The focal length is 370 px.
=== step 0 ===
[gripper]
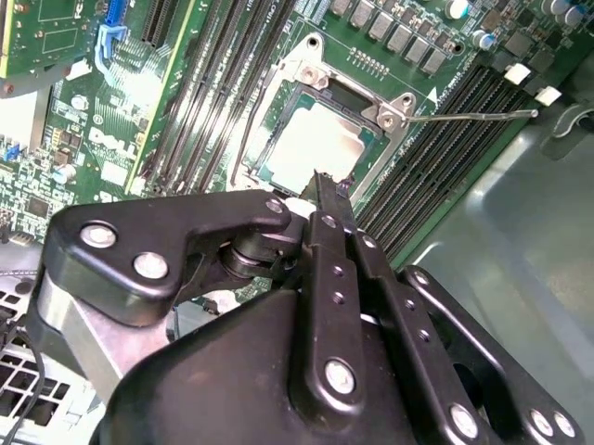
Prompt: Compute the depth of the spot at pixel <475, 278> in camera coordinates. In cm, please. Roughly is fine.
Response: The camera is 19 cm from the spot at pixel <475, 278>.

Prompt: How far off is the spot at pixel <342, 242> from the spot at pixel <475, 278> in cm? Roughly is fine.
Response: ~11 cm

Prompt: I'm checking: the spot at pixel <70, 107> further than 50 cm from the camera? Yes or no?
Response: no

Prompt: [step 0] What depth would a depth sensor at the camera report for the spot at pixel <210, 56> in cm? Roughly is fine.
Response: I'd say 18 cm.

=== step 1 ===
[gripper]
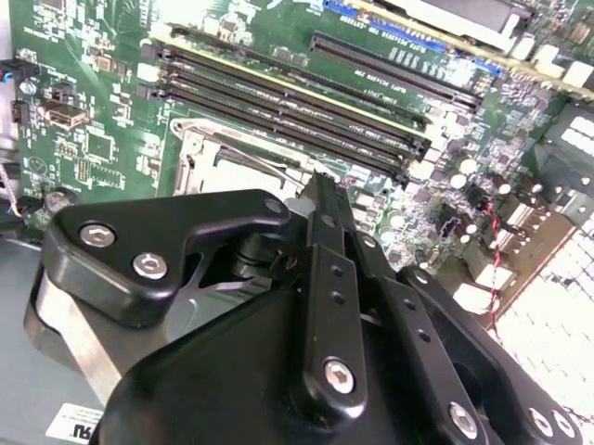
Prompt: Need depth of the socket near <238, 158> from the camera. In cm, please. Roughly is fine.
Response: Roughly 21 cm.

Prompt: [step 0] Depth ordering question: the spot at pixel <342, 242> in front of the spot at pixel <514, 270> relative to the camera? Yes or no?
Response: yes

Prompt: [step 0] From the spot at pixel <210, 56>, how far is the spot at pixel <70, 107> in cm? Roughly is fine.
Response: ~8 cm

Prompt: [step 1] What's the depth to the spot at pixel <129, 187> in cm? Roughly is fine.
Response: About 23 cm from the camera.

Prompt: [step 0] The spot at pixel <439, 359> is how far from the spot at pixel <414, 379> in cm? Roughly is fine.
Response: Straight line: 1 cm.

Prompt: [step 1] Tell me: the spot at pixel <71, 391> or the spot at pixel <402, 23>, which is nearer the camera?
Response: The spot at pixel <402, 23> is nearer.

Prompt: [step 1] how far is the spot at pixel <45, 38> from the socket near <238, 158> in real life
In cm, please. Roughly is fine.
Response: It comes to 12 cm.

